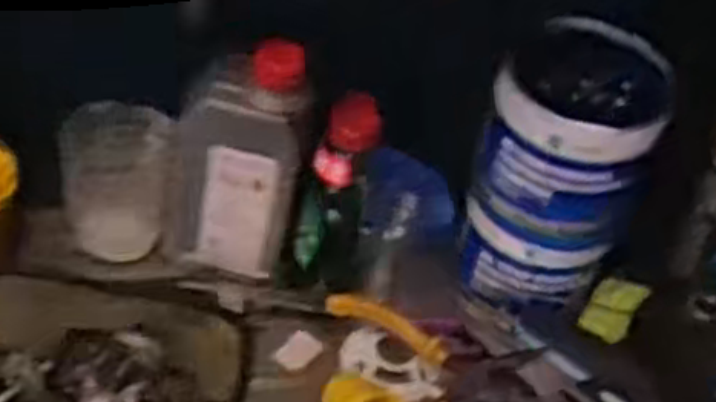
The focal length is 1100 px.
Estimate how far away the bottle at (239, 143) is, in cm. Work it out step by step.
Opposite edges: (274, 38), (223, 271)
True span ≈ 15.4 cm
Span in pixels = √((274 − 223)² + (271 − 38)²) = 239 px
Distance = focal length × true span / span in pixels = 1100 × 15.4 / 239 = 70.9 cm
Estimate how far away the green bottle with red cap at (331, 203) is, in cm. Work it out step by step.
Opposite edges: (347, 93), (316, 288)
True span ≈ 12.7 cm
Span in pixels = √((347 − 316)² + (288 − 93)²) = 197 px
Distance = focal length × true span / span in pixels = 1100 × 12.7 / 197 = 70.9 cm
